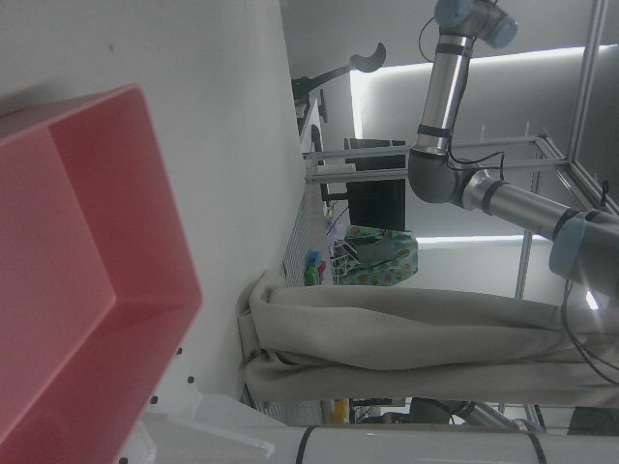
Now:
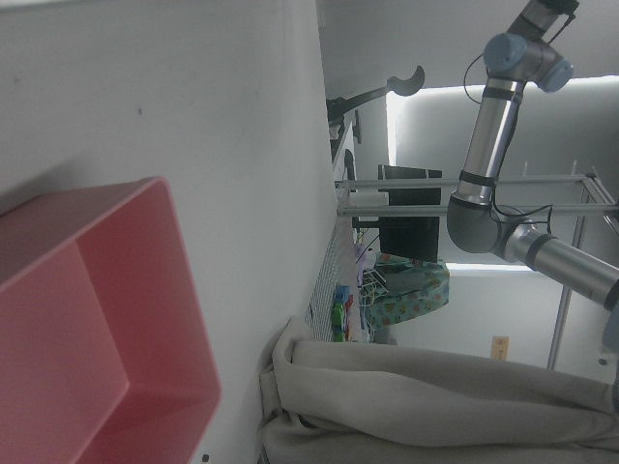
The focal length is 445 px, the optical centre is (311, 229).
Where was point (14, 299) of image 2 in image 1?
[8, 196]
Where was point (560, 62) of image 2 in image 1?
[505, 18]
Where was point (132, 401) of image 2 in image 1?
[120, 310]
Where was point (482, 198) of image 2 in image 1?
[439, 149]
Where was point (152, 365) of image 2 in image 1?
[137, 276]
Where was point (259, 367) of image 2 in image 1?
[237, 311]
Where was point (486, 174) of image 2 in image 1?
[442, 126]
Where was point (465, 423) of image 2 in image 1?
[429, 347]
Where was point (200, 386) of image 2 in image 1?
[183, 292]
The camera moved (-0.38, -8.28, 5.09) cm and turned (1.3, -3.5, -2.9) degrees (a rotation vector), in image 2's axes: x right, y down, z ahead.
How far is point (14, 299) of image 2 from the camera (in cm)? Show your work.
In image 1: (8, 196)
Lens distortion: small
Corrected for the turn = (8, 196) rotated by (-1.3, 3.5, 2.9) degrees = (48, 193)
Shift in y = 193 - 299 = -106 px
Pixels from centre = 193 - 229 = -36 px
Depth = (focal length * move down - pixels from centre * move ahead) / shift = (445 * (-8.28) - (-36) * 5.09) / (-106) = (-3684.6 - (-183.24)) / (-106) = -3501.36 / (-106) = 33.0 cm
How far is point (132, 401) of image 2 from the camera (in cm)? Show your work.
In image 1: (120, 310)
Lens distortion: small
Corrected for the turn = (120, 310) rotated by (-1.3, 3.5, 2.9) degrees = (147, 309)
Shift in y = 309 - 401 = -92 px
Pixels from centre = 309 - 229 = 80 px
Depth = (focal length * move down - pixels from centre * move ahead) / shift = (445 * (-8.28) - 80 * 5.09) / (-92) = (-3684.6 - 407.2) / (-92) = -4091.8 / (-92) = 44.5 cm
